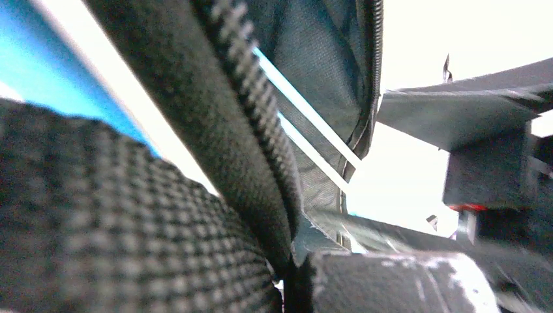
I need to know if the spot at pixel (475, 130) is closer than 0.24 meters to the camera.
Yes.
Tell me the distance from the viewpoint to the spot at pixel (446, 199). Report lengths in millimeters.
175 millimeters.
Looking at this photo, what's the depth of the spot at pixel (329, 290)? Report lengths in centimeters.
3 centimeters.
